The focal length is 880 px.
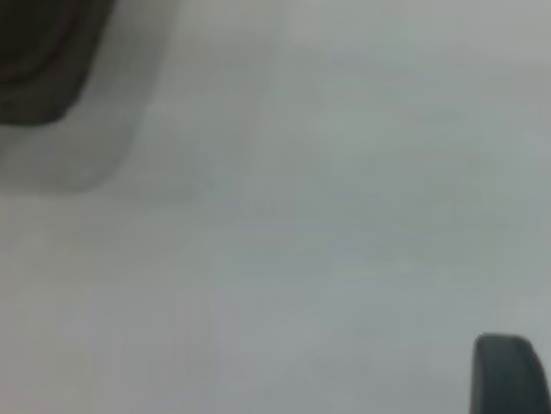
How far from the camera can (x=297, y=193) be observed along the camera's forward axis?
0.460 metres

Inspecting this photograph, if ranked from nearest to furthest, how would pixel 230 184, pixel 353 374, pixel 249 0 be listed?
1. pixel 353 374
2. pixel 230 184
3. pixel 249 0

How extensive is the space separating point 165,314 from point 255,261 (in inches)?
2.00

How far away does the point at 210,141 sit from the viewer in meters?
0.475

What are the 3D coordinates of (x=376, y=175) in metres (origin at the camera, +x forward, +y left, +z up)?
(0.463, -0.054, 0.016)

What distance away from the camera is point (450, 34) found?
0.498 meters

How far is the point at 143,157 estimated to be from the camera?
0.472 metres

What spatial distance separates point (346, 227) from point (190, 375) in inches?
4.19

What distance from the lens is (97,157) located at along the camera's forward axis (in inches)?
18.64

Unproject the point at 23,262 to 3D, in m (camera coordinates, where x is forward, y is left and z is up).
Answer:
(0.451, 0.125, -0.027)

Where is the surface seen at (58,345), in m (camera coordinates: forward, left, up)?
(0.433, 0.103, -0.066)

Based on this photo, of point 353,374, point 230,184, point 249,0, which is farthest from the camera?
point 249,0

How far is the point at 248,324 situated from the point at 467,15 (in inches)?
8.71

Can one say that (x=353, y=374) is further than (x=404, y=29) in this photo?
No

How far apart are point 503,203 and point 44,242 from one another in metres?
0.236

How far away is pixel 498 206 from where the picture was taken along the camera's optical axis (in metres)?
0.453

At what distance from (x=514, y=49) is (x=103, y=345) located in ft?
0.899

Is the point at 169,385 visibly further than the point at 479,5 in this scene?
No

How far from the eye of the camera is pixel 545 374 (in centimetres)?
41.7

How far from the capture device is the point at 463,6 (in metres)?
0.505

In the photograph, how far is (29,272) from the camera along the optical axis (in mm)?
449
